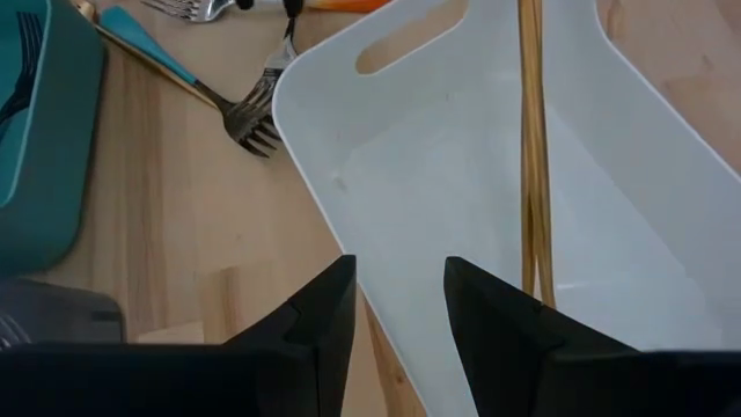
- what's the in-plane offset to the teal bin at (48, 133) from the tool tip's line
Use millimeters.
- 195 mm left / 25 mm up
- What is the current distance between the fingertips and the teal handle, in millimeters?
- 300 mm
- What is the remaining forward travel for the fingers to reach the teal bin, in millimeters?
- 116 mm
